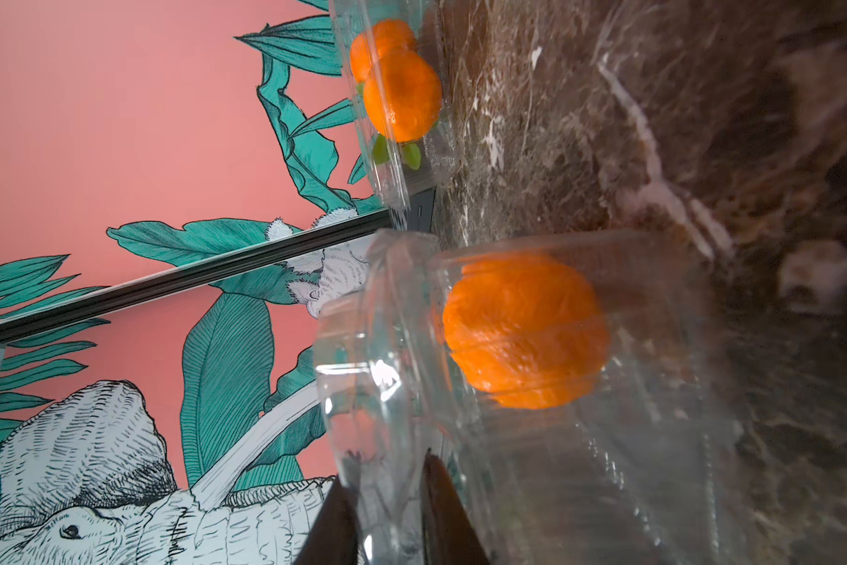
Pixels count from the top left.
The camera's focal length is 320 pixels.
Operator: Q: in the gripper's own frame, how should the end effector translate to align with the container seen at (406, 163)? Measure in mm.
Robot: Right: 13mm, up: 57mm.
Operator: Is the orange seen at (409, 80) further left than the gripper is?
Robot: Nope.
Operator: Would the gripper still be short of the container seen at (406, 163) after advancing 300mm in the direction it points?
Robot: Nope.
